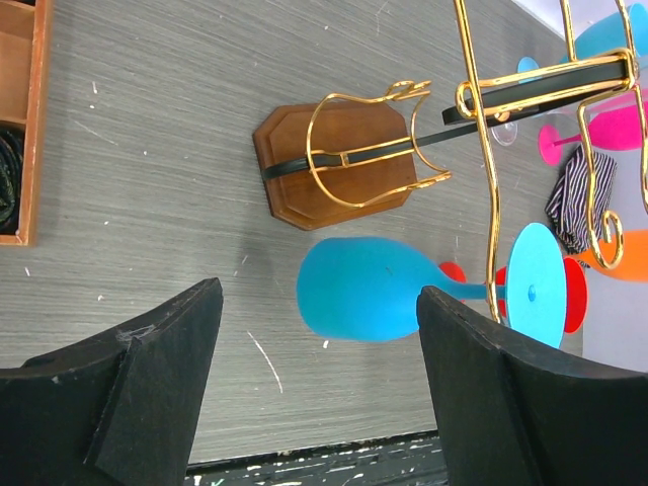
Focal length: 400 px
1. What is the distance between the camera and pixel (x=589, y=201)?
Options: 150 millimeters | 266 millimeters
266 millimeters
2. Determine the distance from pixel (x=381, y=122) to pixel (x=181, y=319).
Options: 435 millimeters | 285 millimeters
435 millimeters
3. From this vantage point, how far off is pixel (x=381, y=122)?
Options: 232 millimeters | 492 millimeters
492 millimeters
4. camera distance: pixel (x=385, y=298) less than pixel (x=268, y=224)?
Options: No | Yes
Yes
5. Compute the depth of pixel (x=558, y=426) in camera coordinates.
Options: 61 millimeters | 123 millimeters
61 millimeters
